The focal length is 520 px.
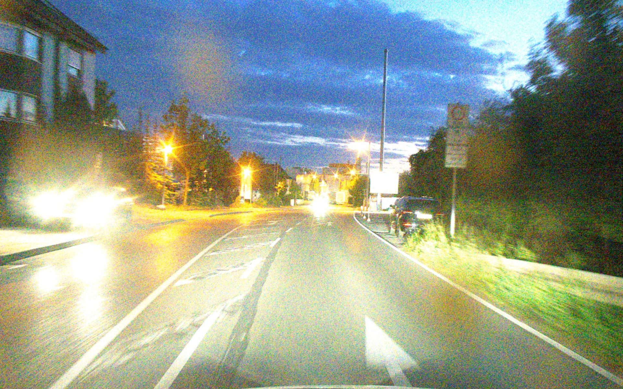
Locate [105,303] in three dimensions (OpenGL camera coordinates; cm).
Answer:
(-284, -144, -707)

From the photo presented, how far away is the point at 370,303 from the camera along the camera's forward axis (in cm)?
750

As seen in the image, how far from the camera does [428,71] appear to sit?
46.8ft

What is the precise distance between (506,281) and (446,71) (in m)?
7.65

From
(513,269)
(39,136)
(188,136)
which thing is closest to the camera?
(513,269)

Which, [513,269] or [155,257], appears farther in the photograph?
[155,257]

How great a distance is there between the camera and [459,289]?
28.9ft

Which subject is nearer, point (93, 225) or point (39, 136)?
point (93, 225)

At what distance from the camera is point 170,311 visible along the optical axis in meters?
6.70

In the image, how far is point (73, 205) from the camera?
1737 centimetres

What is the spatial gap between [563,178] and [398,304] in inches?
339

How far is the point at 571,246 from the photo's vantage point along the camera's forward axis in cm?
1411

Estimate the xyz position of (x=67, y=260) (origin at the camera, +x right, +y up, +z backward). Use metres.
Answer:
(-5.22, -1.39, -11.00)

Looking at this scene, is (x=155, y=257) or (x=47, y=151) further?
(x=47, y=151)

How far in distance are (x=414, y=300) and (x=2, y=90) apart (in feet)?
66.4

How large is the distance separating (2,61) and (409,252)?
58.6 ft

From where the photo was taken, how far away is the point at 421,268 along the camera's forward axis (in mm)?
11367

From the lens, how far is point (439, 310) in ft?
23.8

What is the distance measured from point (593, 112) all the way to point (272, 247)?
353 inches

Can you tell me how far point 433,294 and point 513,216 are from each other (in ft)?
35.0

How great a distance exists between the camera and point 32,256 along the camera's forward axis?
11665mm

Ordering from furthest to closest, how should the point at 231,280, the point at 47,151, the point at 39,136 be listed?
the point at 39,136 > the point at 47,151 > the point at 231,280

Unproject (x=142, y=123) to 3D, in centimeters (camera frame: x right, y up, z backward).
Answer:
(-1234, 464, -3722)
